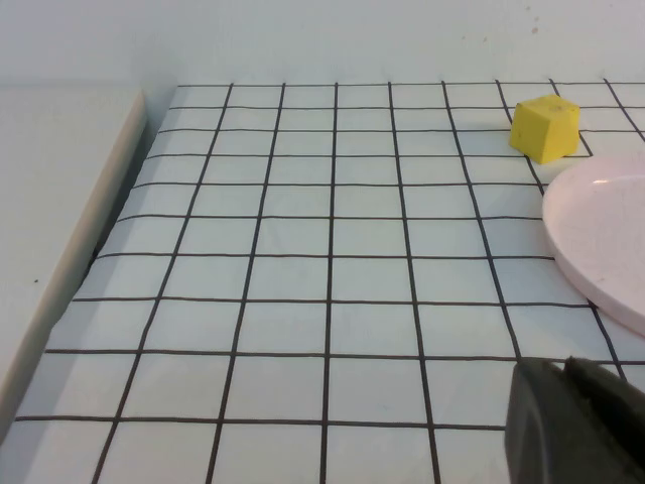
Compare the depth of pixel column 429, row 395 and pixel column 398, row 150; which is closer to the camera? pixel column 429, row 395
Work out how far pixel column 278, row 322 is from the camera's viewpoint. 39.6 cm
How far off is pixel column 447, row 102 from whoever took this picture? 62.8 cm
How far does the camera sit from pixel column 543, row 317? 40.1 cm
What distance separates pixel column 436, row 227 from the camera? 47.3 cm
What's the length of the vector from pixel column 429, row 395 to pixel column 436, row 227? 15.9 cm
